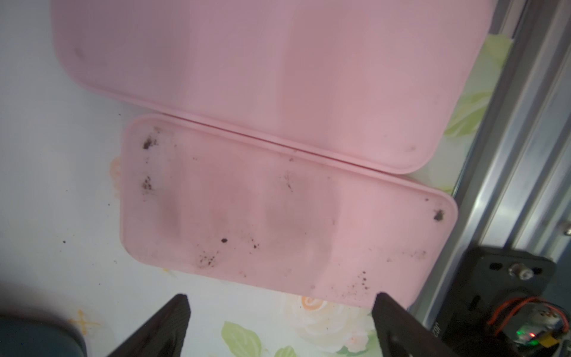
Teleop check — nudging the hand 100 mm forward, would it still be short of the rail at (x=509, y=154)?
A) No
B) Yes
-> A) No
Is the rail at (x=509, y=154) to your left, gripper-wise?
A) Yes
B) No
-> B) No
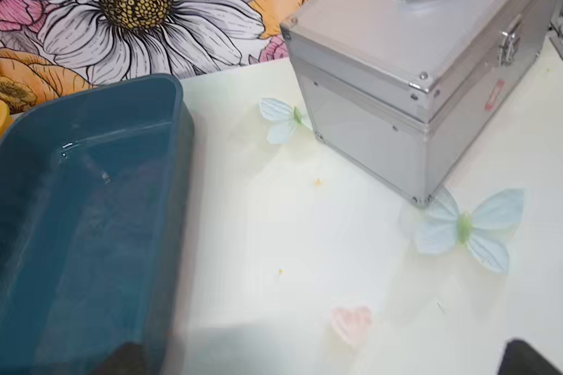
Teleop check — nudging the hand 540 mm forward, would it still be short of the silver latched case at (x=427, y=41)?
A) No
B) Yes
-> A) No
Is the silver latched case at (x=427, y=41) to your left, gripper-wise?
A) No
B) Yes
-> A) No
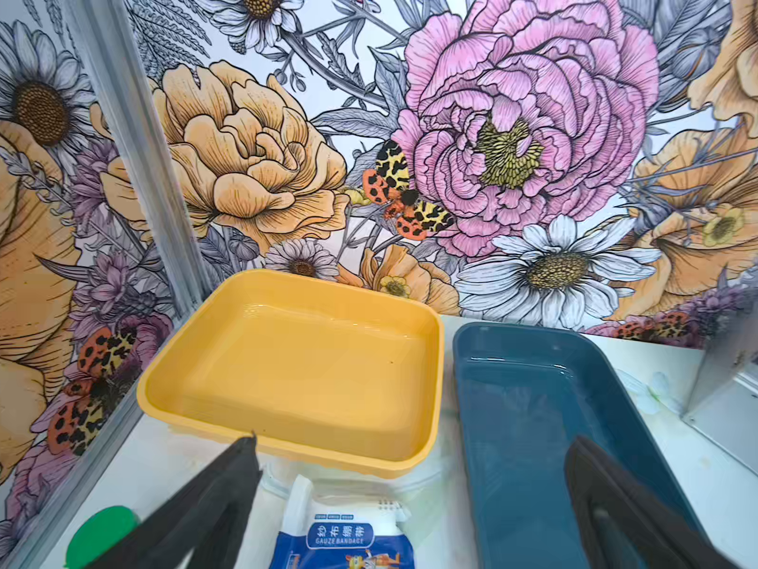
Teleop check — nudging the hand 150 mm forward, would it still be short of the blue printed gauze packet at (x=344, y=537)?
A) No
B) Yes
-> A) No
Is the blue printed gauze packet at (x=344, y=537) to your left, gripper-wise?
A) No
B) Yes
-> B) Yes
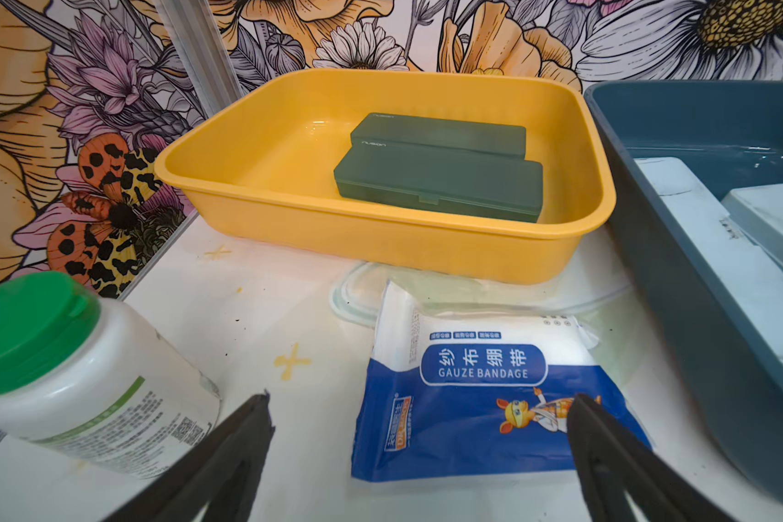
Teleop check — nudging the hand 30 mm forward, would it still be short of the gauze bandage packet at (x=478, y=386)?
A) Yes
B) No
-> A) Yes
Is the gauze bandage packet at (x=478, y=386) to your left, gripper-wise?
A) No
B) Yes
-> A) No
